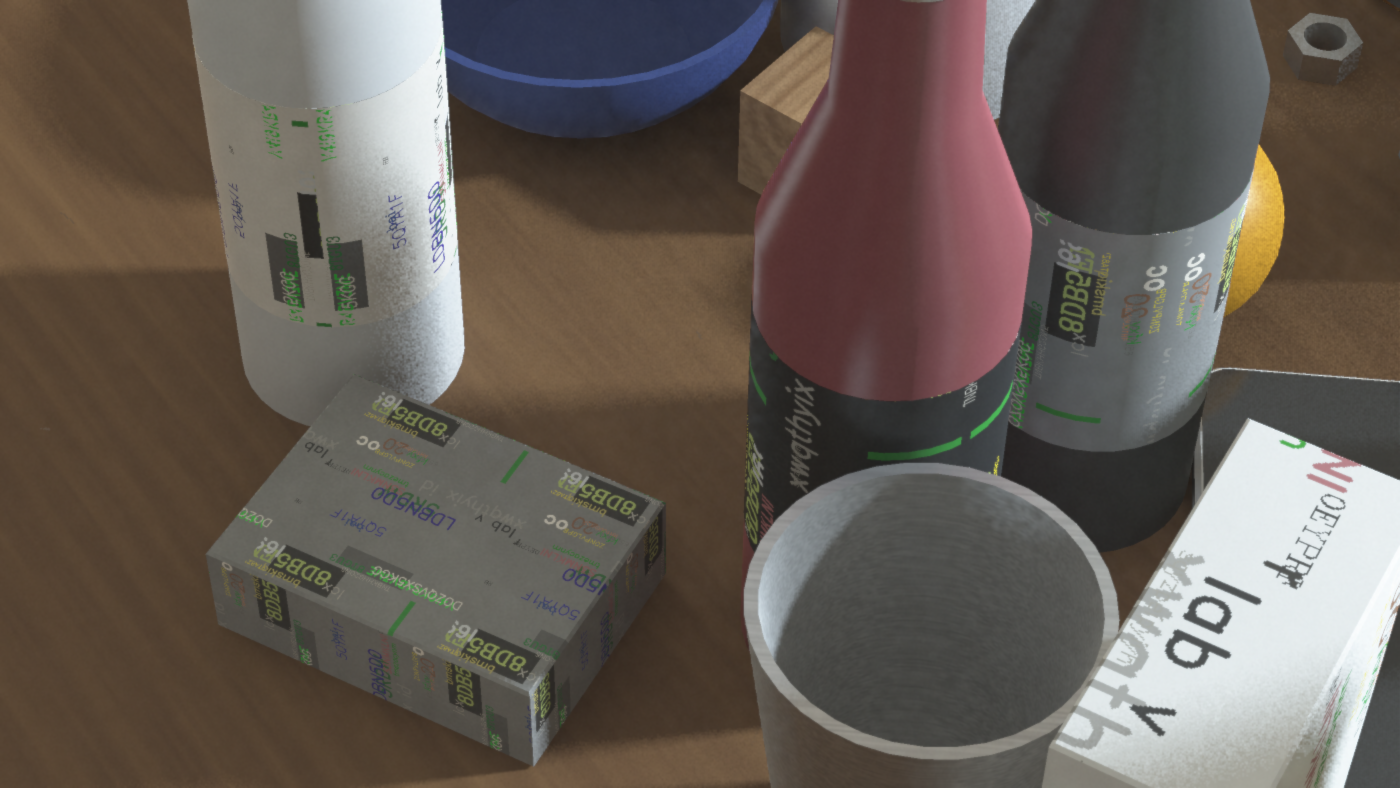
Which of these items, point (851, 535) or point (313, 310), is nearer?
point (851, 535)

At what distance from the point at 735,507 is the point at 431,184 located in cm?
11.5

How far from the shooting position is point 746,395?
31.11 inches

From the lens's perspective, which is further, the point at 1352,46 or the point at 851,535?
the point at 1352,46

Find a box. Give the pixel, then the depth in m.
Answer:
(440, 566), 0.712 m

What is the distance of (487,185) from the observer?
0.843 meters

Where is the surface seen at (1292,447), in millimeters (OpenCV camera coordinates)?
(113, 10, 561)

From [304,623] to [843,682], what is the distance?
13.4 centimetres

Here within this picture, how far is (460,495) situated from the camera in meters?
0.727

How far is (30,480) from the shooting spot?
30.21 inches

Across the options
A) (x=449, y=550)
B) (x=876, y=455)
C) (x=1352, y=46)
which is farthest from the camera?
(x=1352, y=46)

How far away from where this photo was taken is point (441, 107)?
726 mm

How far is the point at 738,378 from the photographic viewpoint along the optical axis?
79.4 cm

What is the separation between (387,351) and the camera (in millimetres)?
762

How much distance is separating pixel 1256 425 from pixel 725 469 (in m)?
0.231

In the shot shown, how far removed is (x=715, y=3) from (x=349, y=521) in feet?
0.761

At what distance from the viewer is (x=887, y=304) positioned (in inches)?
24.23

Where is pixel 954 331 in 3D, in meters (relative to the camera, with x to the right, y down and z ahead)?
(0.054, -0.013, 0.622)
